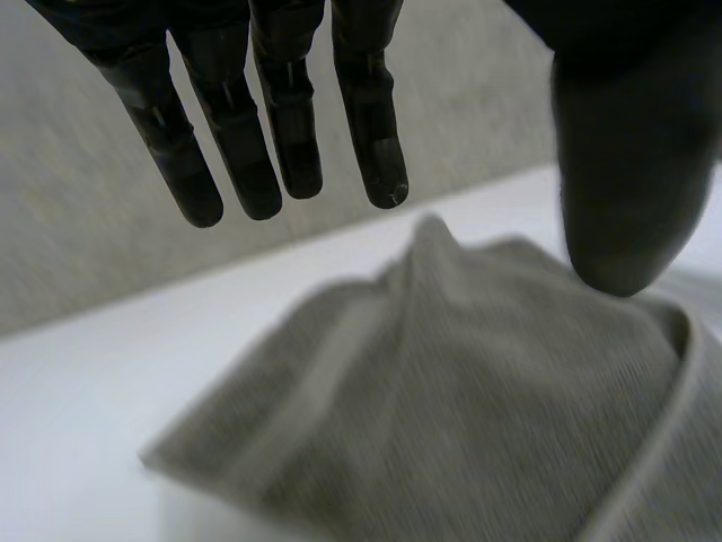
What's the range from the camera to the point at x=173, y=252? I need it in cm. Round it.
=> 63 cm
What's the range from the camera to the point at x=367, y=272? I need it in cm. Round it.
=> 59 cm
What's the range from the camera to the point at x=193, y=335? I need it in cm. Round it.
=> 51 cm
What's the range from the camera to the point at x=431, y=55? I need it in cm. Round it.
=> 71 cm
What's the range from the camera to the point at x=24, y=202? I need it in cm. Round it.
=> 54 cm
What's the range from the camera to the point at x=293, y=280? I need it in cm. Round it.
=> 60 cm
